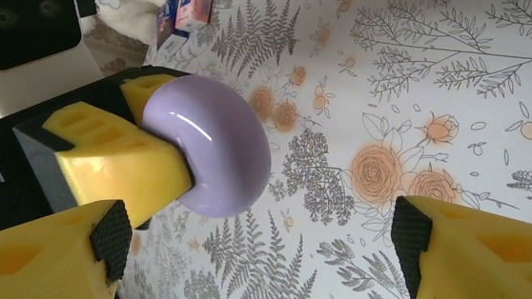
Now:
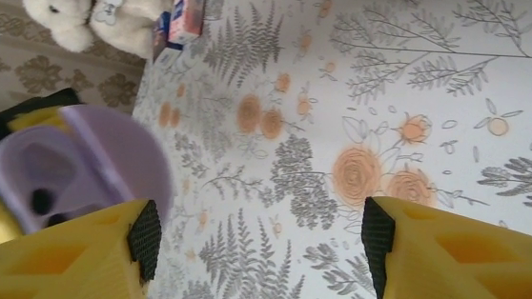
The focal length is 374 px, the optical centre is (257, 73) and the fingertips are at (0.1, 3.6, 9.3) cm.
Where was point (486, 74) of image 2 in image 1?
[520, 77]
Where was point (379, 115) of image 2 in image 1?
[403, 113]
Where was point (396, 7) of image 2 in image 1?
[423, 4]
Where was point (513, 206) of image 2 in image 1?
out of view
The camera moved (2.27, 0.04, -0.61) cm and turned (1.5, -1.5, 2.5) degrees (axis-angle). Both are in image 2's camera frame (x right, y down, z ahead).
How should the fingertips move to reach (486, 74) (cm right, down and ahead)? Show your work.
Match in image 1: (520, 77)
Lens distortion: small
Without the rotation = (520, 77) rotated by (-1.5, 1.5, -2.5) degrees = (535, 75)
Disparity in x = 535 - 486 = 49 px
Pixels from centre = 535 - 257 = 278 px
Depth = (focal length * move right - pixels from centre * move ahead) / disparity = (374 * 2.27 - 278 * (-0.61)) / 49 = (848.98 - (-169.58)) / 49 = 1018.56 / 49 = 20.8 cm
Right of the camera ≈ 12.9 cm
Down from the camera ≈ 0.0 cm
From the fingertips = (right, down, depth) - fingertips = (12.9, 0.0, 20.8) - (0.1, 3.6, 9.3) = (12.8, -3.6, 11.5) cm
If I closed now, would that point be between the fingertips? no
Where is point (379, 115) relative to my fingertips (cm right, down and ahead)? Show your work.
Match in image 1: (403, 113)
Lens distortion: small
Without the rotation = (403, 113) rotated by (-1.5, 1.5, -2.5) degrees = (417, 117)
Disparity in x = 417 - 379 = 38 px
Pixels from centre = 417 - 257 = 160 px
Depth = (focal length * move right - pixels from centre * move ahead) / disparity = (374 * 2.27 - 160 * (-0.61)) / 38 = (848.98 - (-97.6)) / 38 = 946.58 / 38 = 24.9 cm
Right of the camera = (x - centre x) * depth / focal length = (379 - 257) * 24.9 / 374 = 8.1 cm
Down from the camera = (y - centre y) * depth / focal length = (115 - 73) * 24.9 / 374 = 2.8 cm
From the fingertips = (right, down, depth) - fingertips = (8.1, 2.8, 24.9) - (0.1, 3.6, 9.3) = (8.0, -0.8, 15.6) cm
If I closed now, would that point be between the fingertips? no
